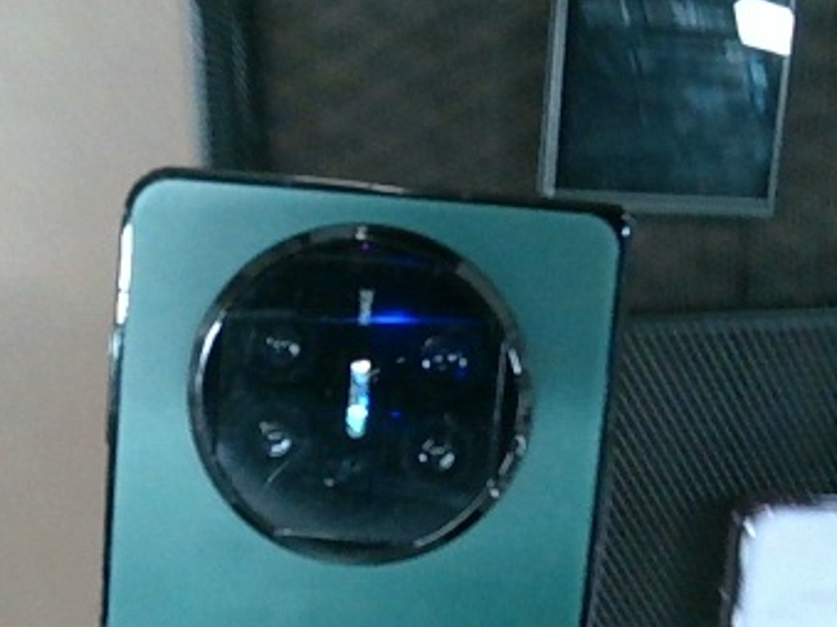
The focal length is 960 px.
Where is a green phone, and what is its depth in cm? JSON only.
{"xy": [359, 373], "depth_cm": 13.0}
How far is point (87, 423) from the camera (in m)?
0.38
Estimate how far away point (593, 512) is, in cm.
13.4
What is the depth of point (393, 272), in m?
0.13
